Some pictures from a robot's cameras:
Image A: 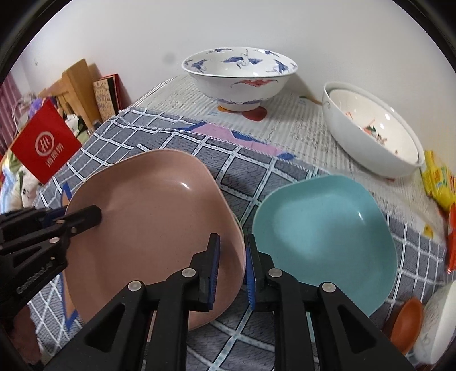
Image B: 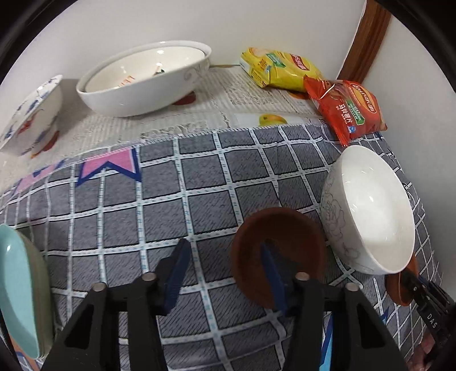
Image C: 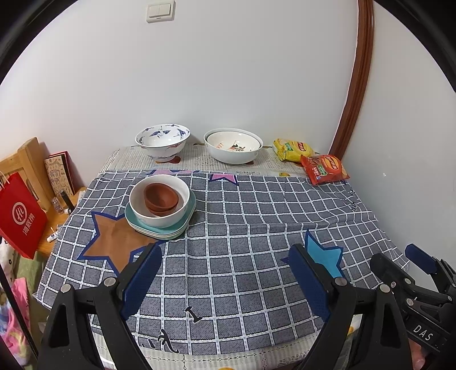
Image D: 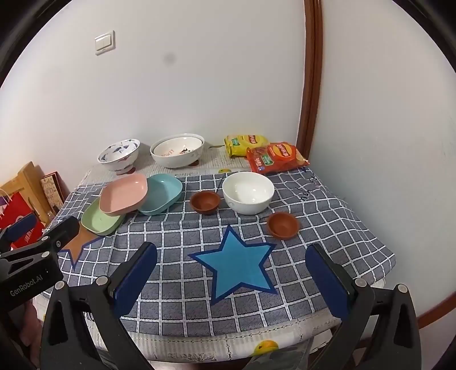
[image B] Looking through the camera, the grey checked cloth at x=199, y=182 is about 6.1 in away.
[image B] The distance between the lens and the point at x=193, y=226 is 5.5 in.
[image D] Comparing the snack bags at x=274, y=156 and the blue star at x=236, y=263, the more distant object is the snack bags.
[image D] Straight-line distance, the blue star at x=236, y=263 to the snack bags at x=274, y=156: 13.8 in.
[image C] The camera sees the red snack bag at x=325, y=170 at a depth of 20.4 in.
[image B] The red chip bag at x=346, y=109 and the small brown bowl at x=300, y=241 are 7.7 in apart.
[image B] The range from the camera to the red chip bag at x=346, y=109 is 6.9 in.
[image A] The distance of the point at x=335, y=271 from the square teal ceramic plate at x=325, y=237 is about 1.4 in.
